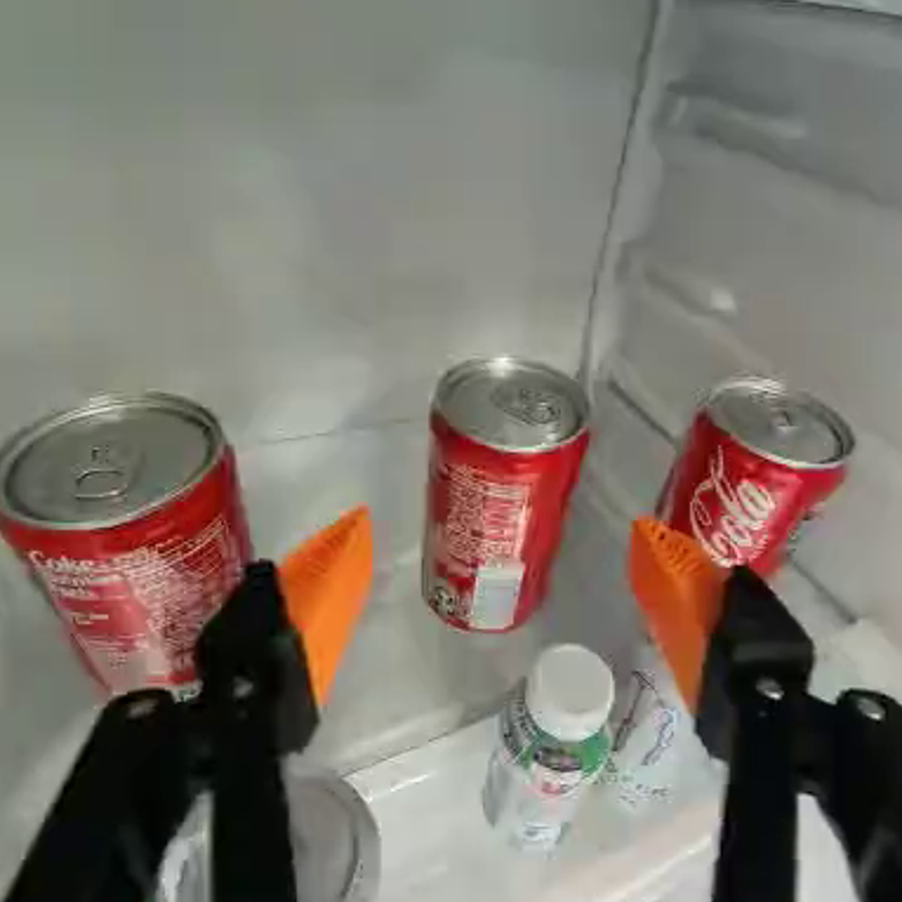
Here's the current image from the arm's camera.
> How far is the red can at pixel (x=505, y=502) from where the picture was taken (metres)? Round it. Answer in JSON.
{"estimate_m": 0.19}
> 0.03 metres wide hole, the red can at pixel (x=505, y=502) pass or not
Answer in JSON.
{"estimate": false}
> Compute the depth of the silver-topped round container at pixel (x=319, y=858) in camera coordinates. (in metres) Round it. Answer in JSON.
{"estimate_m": 0.18}
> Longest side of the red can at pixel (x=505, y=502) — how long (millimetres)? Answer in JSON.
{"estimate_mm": 110}
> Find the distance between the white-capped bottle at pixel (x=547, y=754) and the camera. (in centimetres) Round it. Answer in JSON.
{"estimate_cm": 26}
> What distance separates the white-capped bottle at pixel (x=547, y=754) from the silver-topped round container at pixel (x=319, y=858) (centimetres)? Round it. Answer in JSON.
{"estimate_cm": 11}
